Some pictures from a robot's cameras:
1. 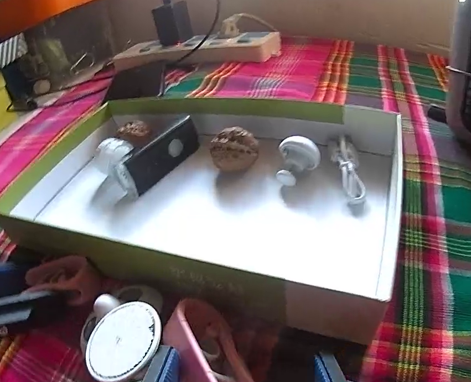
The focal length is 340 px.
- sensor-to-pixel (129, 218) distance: 8.3 inches
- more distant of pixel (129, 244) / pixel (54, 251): Pixel (54, 251)
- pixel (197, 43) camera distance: 18.0 inches
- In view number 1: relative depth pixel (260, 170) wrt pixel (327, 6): -10.5 inches
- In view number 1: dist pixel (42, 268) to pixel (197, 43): 15.3 inches
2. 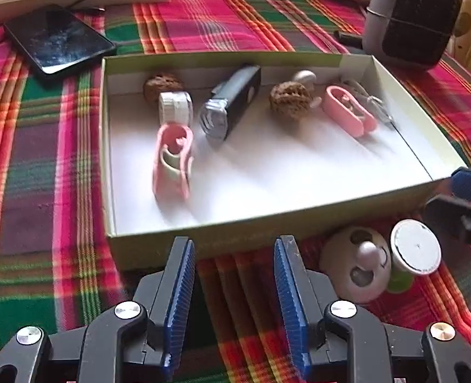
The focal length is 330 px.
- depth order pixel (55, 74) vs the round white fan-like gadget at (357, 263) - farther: Pixel (55, 74)
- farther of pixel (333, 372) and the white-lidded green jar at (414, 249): The white-lidded green jar at (414, 249)
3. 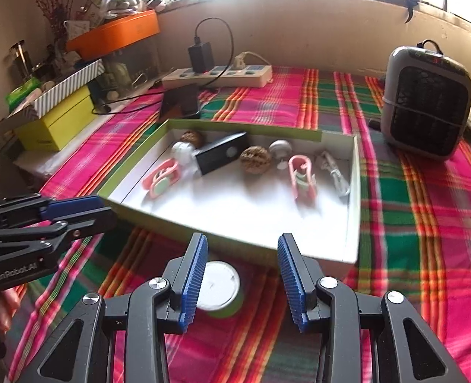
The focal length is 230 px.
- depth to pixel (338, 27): 15.7 inches
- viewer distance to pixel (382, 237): 6.7 inches
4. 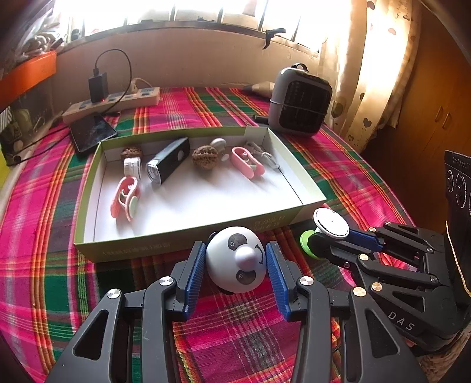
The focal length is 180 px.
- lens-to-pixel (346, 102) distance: 16.2 inches
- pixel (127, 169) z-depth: 6.7 inches
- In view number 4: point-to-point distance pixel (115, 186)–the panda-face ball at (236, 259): 6.6 inches
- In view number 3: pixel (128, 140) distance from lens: 13.8 inches
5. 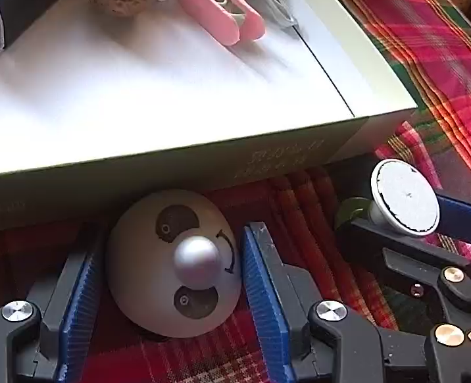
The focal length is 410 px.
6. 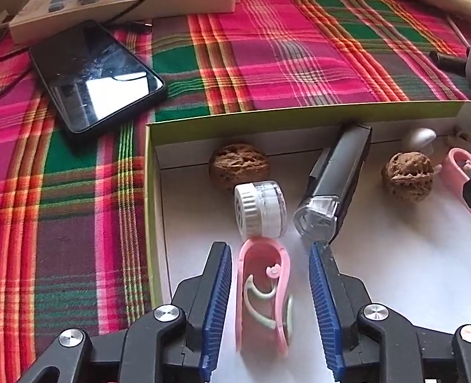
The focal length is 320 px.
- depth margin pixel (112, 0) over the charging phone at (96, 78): 2.1 inches
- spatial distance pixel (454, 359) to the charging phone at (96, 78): 10.1 inches
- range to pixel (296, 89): 8.8 inches
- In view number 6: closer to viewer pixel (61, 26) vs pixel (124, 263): Pixel (124, 263)
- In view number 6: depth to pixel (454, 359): 2.3 inches
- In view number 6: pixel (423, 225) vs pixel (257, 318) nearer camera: Pixel (257, 318)
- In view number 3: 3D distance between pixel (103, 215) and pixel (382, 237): 9.1 inches
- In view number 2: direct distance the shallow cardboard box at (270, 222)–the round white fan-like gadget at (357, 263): 2.1 inches
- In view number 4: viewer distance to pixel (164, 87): 17.7 inches
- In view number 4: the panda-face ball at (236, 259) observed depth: 4.2 inches
